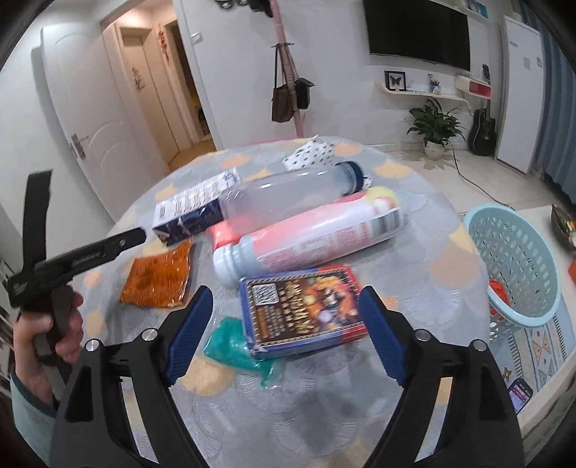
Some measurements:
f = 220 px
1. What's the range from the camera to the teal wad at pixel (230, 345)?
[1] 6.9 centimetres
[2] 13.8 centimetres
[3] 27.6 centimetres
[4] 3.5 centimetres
[2]
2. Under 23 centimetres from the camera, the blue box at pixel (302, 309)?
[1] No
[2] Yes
[2]
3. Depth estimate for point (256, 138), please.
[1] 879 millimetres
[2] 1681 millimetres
[2]
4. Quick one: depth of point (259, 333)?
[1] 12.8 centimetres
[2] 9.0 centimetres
[1]
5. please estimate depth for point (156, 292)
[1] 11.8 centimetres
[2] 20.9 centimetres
[2]
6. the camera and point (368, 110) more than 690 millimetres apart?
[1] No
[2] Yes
[2]
